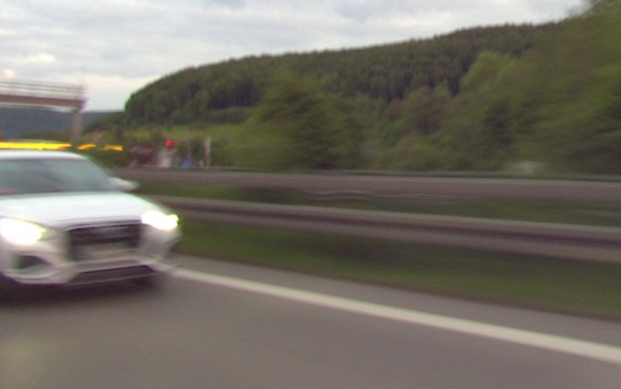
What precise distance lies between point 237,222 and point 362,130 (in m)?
63.7

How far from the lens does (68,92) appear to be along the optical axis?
66.6 meters

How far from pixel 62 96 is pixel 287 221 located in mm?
59213

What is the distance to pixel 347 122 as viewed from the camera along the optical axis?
2903 inches

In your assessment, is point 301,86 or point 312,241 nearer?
point 312,241

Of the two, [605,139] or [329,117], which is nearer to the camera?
[605,139]

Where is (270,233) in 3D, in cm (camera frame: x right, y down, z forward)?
(-55, 57, 1224)

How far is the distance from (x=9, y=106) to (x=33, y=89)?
2084 millimetres

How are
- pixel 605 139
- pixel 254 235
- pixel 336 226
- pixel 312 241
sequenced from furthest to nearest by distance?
pixel 605 139
pixel 254 235
pixel 312 241
pixel 336 226

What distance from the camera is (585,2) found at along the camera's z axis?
6818 centimetres

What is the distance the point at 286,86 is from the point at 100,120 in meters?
14.4

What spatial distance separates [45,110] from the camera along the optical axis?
65560 millimetres

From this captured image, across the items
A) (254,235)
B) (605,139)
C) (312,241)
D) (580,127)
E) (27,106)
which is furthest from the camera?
(27,106)

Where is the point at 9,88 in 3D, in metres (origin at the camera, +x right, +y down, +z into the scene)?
(-22.60, -8.11, 64.58)

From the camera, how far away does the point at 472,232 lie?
8061mm

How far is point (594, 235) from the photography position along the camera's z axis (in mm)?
6996

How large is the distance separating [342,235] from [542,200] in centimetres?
292

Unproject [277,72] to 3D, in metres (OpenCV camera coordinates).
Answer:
(-2.49, -9.91, 65.96)

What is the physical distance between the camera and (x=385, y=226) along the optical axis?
362 inches

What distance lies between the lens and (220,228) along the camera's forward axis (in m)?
13.6

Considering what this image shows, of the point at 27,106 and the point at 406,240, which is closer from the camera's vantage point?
the point at 406,240

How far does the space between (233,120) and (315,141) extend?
47.9 meters

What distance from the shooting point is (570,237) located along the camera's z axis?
7214 millimetres
